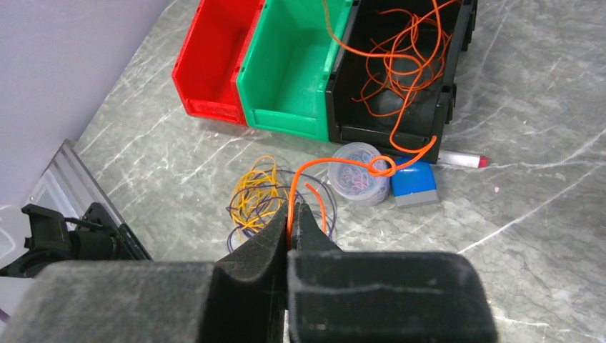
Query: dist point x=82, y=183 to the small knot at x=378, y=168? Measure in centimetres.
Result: It comes to 57.1 centimetres.
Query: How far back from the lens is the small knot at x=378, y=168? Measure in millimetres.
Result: That's 309 millimetres.
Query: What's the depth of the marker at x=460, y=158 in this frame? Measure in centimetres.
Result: About 32.0 centimetres from the camera.
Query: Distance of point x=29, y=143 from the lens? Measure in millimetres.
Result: 596 millimetres.
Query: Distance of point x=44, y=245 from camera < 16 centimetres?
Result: no
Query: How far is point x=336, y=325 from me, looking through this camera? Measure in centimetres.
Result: 2.9 centimetres or so.
